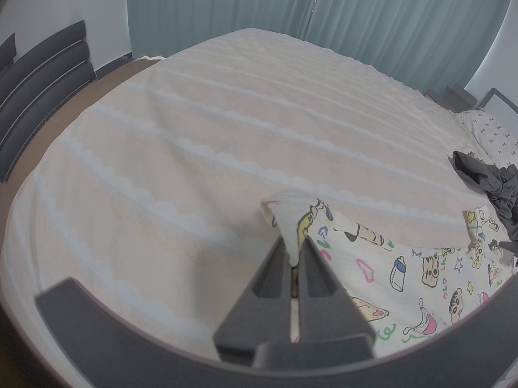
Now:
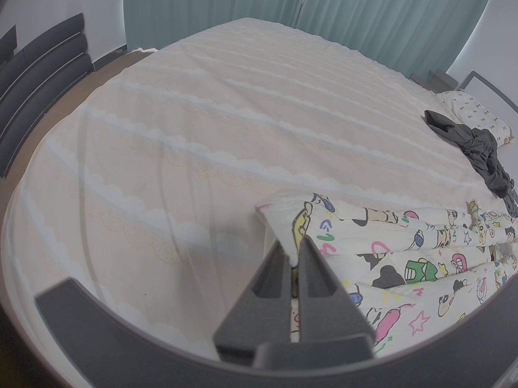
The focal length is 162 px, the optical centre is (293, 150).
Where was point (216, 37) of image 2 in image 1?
[200, 57]
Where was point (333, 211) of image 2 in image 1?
moved
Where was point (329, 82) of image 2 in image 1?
[339, 126]
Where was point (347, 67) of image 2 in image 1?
[362, 93]
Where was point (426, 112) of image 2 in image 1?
[455, 153]
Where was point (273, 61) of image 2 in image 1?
[263, 95]
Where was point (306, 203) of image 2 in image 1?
moved
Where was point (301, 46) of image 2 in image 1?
[307, 65]
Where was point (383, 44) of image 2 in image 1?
[399, 58]
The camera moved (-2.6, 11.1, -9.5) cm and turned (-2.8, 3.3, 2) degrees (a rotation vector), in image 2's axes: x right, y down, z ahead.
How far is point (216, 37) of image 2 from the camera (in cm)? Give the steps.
Same point in image 1: (200, 57)
Lens distortion: too large to triangulate
Depth ≈ 42.2 cm
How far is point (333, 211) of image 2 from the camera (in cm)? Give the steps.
Same point in image 1: it moved, so can't triangulate
Depth ≈ 11.0 cm
